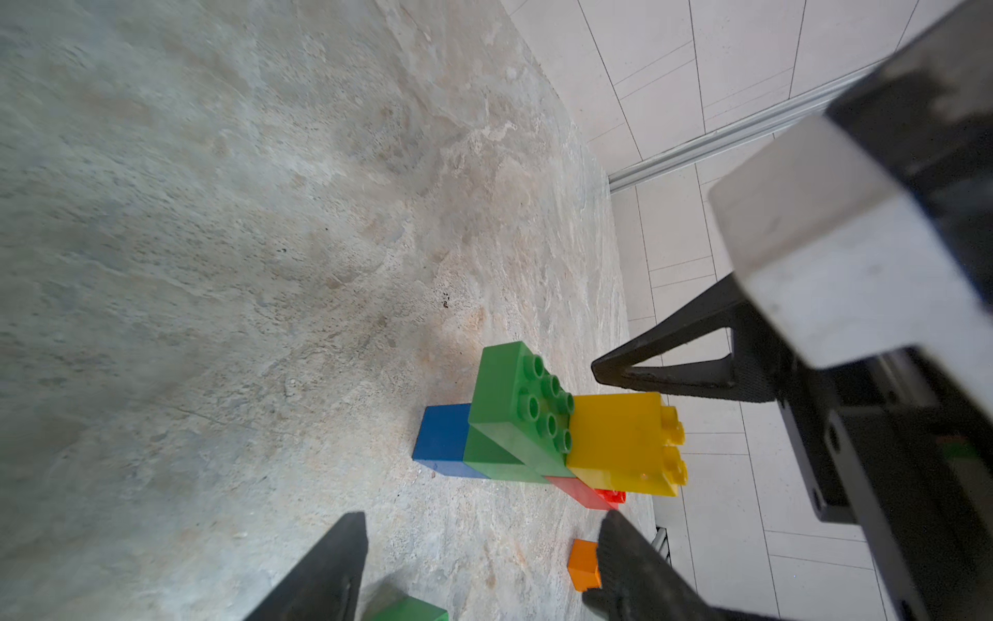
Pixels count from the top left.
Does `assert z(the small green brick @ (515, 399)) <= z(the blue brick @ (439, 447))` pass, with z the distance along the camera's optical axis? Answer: yes
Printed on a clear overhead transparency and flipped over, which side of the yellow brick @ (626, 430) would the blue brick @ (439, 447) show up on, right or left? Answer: right
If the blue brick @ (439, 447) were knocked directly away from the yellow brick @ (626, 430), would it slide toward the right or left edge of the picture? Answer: left
